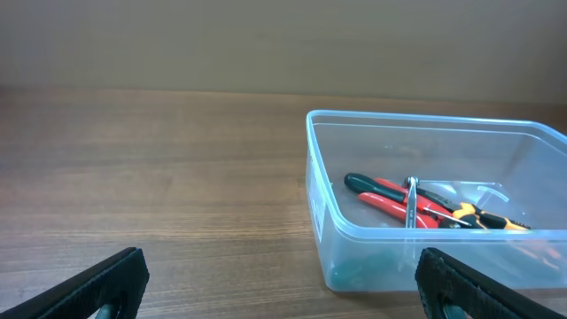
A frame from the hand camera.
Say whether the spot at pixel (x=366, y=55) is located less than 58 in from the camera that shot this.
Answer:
yes
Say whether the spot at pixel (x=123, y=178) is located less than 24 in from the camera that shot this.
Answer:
yes
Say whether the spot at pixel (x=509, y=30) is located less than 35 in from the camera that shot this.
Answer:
yes
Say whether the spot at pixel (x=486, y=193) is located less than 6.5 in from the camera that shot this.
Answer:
no
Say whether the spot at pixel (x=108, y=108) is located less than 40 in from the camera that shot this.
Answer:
yes
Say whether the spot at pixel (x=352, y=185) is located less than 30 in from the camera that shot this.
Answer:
yes
